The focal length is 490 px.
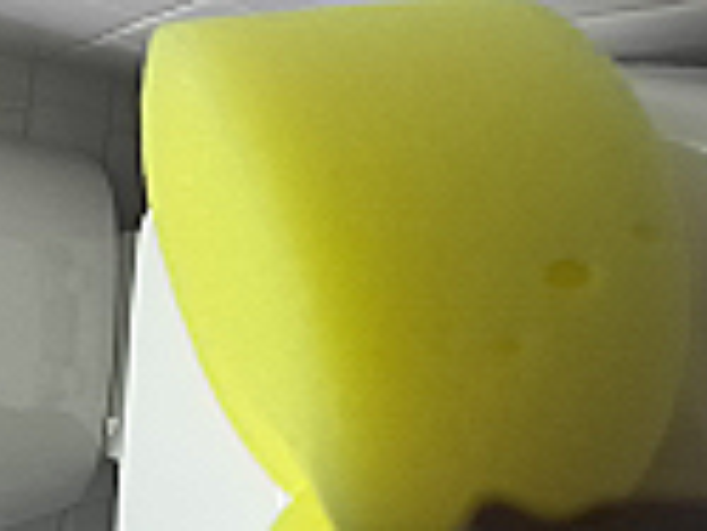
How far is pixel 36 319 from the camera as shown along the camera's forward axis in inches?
15.42

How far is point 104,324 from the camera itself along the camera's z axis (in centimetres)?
42.4

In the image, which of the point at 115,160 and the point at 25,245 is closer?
the point at 25,245

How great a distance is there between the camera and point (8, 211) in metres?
0.386

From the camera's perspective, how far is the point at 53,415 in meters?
0.411

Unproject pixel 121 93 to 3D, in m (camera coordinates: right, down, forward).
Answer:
(-0.268, -0.200, 0.563)

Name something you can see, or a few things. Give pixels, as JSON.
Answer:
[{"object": "white lid", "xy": [189, 426]}, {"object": "sponge", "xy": [415, 257]}]

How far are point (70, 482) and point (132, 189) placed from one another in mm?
325

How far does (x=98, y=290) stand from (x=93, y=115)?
0.241 metres

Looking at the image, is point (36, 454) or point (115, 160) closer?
point (36, 454)

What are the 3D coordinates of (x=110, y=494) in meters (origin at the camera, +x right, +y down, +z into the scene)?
(-0.332, 0.314, 0.659)

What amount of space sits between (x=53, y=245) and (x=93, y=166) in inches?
4.11

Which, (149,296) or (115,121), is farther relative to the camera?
(115,121)

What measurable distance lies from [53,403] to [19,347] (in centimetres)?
5.8

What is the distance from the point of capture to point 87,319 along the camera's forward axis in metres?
0.416

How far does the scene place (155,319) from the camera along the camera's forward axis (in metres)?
0.304

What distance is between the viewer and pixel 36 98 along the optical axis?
509mm

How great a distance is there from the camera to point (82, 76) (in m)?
0.534
